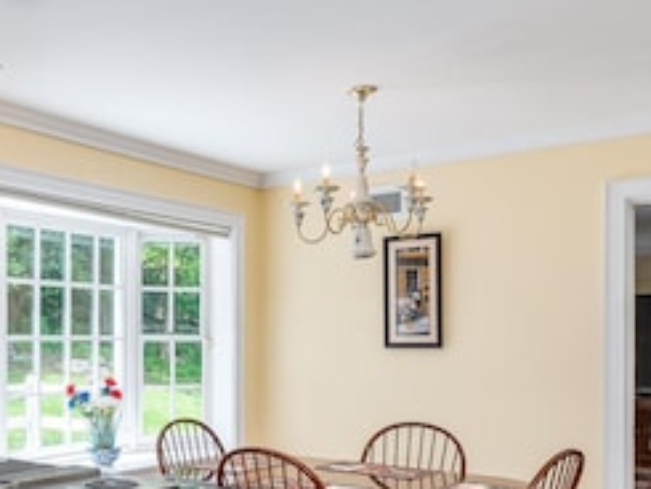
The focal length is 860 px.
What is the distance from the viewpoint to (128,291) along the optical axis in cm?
462

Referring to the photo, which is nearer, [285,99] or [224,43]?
[224,43]

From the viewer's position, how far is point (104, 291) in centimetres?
450

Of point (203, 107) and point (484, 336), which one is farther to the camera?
point (484, 336)

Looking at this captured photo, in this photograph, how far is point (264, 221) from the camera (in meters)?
5.46

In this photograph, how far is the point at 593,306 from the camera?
174 inches

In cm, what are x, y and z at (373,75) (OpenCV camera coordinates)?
(16, -65, 356)

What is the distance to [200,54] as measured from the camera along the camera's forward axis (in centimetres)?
321

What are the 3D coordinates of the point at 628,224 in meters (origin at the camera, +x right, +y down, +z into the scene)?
(1.41, -0.07, 4.49)

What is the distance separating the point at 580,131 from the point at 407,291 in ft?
3.79

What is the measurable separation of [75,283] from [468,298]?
6.81 ft

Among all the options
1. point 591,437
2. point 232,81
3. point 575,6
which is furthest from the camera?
point 591,437

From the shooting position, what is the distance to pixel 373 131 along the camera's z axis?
4.48 m

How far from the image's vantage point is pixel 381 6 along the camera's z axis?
2.87 meters

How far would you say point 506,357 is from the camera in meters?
4.61

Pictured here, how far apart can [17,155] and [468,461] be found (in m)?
2.78

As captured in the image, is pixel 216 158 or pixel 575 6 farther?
pixel 216 158

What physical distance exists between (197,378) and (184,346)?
0.23m

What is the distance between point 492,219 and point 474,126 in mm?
550

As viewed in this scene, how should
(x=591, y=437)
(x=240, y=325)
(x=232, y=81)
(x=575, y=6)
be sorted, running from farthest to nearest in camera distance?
(x=240, y=325) > (x=591, y=437) > (x=232, y=81) > (x=575, y=6)

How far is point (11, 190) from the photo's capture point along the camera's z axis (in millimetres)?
3688

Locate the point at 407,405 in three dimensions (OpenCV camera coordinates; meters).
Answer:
(0.44, 0.90, 4.87)

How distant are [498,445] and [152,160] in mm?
2334
